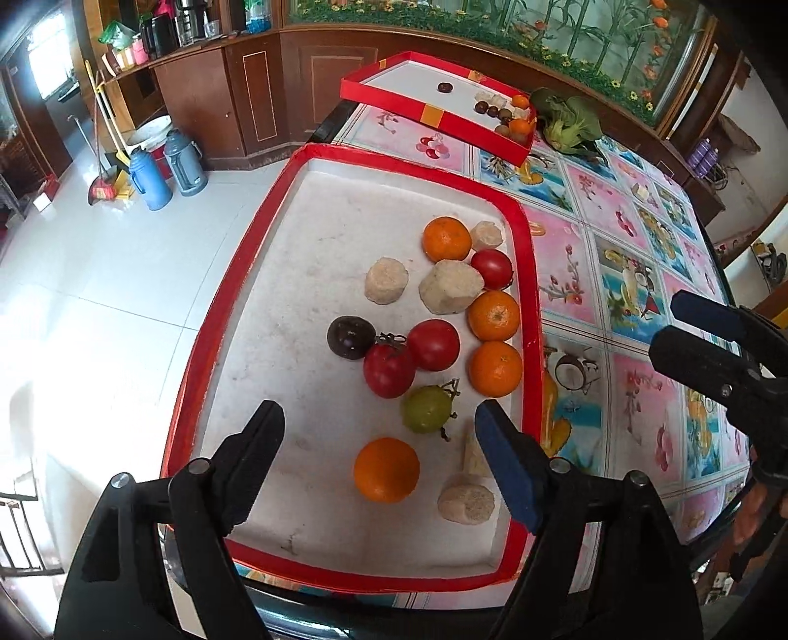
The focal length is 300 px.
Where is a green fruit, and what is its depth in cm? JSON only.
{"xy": [427, 408], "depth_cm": 16.0}
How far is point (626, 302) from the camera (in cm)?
24.4
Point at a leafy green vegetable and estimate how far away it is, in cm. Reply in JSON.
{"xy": [567, 118], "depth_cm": 30.4}
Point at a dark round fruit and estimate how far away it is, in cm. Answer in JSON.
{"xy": [351, 336], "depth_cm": 16.8}
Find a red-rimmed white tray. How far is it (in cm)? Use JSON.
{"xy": [306, 236], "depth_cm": 21.8}
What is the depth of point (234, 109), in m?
0.999
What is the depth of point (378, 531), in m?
0.144
